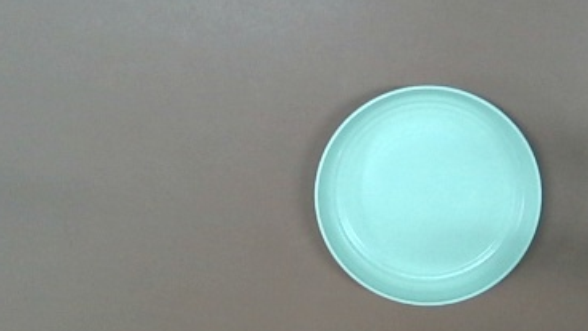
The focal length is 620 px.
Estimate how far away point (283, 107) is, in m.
0.560
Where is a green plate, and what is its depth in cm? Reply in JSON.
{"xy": [429, 194], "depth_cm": 56.5}
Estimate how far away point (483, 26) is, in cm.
53.6
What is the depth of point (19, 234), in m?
0.599
